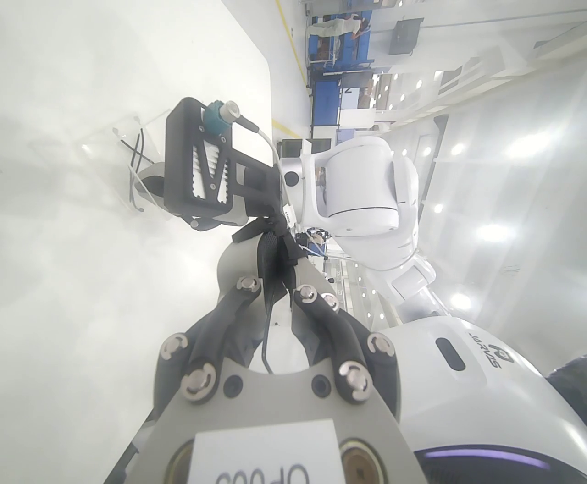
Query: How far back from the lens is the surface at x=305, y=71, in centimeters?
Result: The camera is 444.2 centimeters from the surface at x=305, y=71.
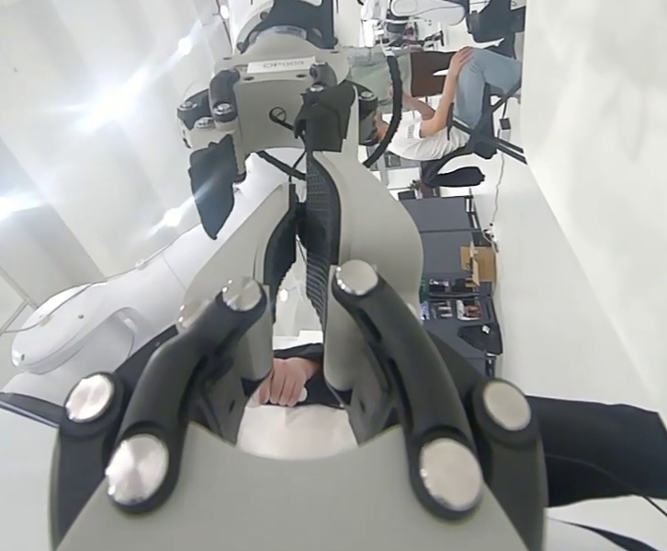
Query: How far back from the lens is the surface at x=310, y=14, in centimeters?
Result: The camera is 20.7 centimeters from the surface at x=310, y=14.
